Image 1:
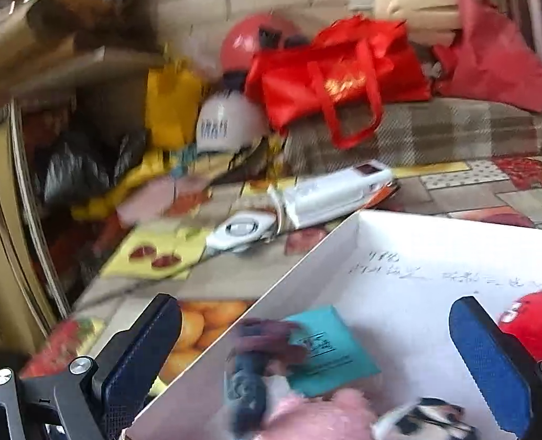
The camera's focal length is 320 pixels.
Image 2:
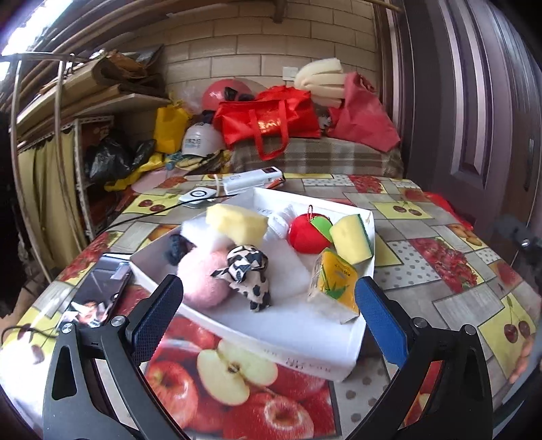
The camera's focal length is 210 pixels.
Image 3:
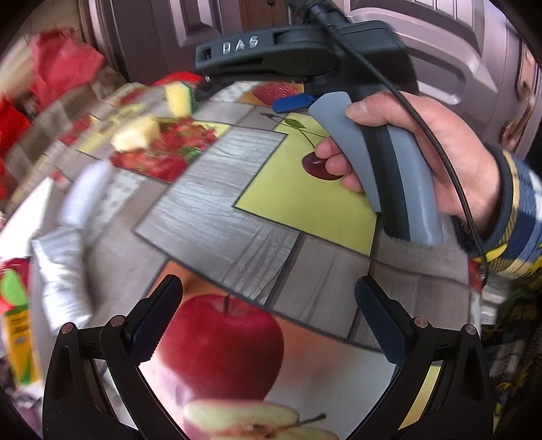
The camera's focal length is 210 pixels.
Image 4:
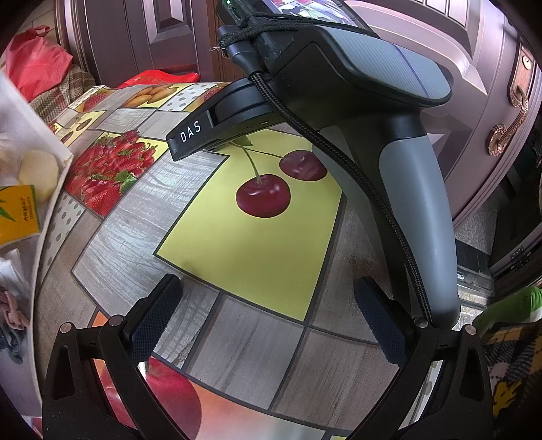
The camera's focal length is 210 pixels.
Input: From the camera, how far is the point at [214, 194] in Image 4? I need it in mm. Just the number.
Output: 149
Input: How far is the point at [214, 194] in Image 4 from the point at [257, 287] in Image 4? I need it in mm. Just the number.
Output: 75
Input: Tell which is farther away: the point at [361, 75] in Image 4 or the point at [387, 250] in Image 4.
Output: point at [387, 250] in Image 4
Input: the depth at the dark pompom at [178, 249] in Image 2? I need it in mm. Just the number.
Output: 227
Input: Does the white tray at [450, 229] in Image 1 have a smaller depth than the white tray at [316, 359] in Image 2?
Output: nope
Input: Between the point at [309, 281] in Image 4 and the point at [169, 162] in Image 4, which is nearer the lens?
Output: point at [309, 281] in Image 4
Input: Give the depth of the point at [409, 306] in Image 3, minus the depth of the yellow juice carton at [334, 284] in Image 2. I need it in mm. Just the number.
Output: -79
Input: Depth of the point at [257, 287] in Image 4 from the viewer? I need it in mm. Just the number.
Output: 112
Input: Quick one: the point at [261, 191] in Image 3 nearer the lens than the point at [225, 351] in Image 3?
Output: nope
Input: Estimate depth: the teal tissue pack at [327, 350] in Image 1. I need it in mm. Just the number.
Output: 174
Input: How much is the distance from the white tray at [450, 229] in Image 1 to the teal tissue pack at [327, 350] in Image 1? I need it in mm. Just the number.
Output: 188
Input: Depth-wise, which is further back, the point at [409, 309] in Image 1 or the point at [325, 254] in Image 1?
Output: point at [325, 254] in Image 1
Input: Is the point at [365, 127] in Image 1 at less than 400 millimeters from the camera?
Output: nope
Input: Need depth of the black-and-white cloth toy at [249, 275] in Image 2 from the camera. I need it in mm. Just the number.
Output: 185
